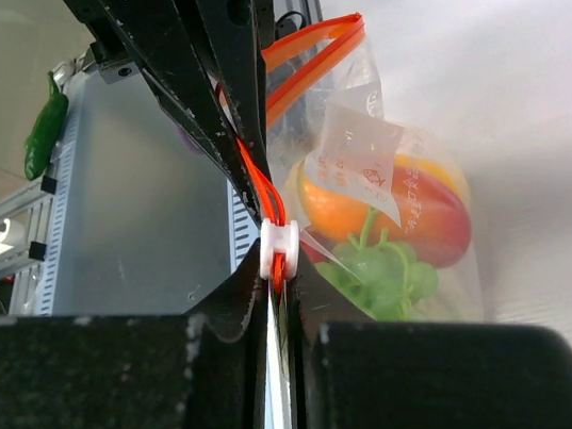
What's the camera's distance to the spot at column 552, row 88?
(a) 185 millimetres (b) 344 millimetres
b
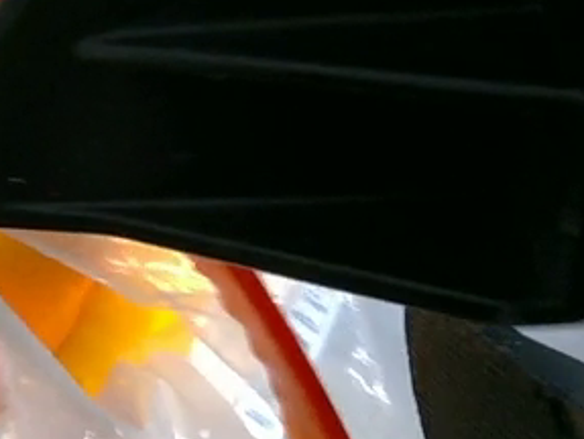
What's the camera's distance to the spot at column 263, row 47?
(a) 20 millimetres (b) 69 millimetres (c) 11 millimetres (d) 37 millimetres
b
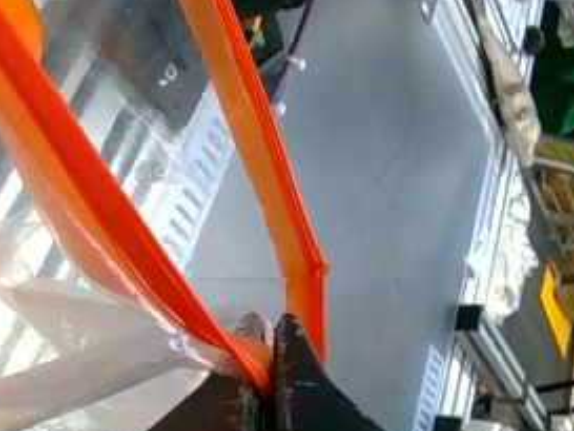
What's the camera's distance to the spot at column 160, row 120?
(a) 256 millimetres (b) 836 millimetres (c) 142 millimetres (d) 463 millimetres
d
